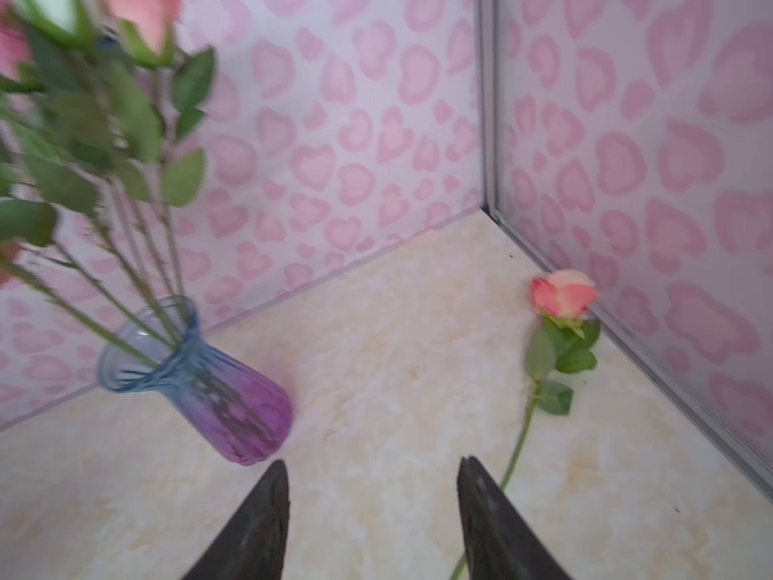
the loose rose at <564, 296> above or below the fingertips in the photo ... above
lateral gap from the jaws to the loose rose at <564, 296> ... right by 0.25m
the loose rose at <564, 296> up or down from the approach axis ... down
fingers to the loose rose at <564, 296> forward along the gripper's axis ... 0.30m
